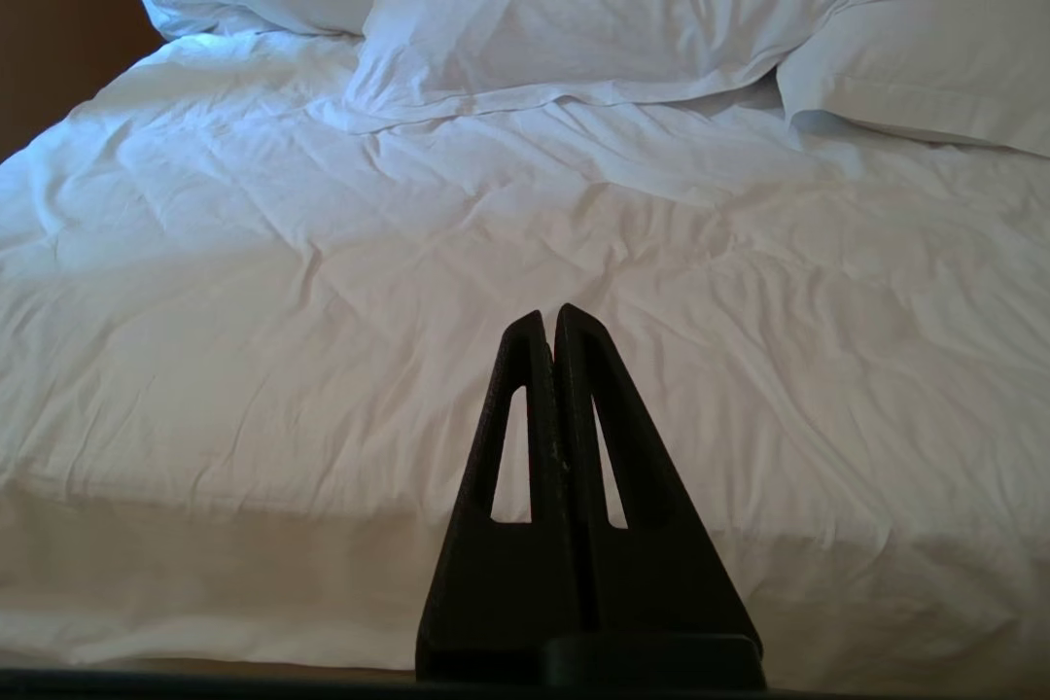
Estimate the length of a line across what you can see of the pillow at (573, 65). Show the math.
Real span ≈ 60.6 cm
Opposite edges: (360, 65), (775, 65)
Span in the image = 775 − 360 = 415 px
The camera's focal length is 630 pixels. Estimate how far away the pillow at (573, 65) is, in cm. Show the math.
Distance = focal length × real span ÷ span in the image = 630 × 60.6 ÷ 415 = 92.0 cm
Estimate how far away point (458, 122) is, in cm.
90.1
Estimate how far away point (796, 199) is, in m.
0.73
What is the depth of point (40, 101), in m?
1.80
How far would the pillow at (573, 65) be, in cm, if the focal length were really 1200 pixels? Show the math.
Distance = focal length × real span ÷ span in the image = 1200 × 60.6 ÷ 415 = 175.2 cm
